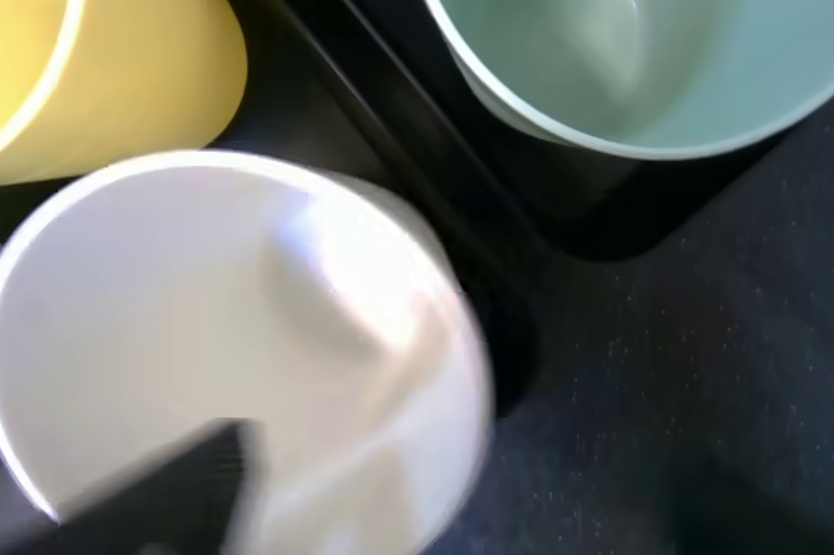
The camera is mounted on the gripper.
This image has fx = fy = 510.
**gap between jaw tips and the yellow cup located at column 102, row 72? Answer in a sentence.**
From the fingertips, the distance to the yellow cup located at column 102, row 72 comes to 8.9cm.

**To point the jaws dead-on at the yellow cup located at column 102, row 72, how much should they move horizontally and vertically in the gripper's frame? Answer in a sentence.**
The in-plane displacement from the gripper axis to the yellow cup located at column 102, row 72 amounts to 5.6cm to the left and 6.7cm up.

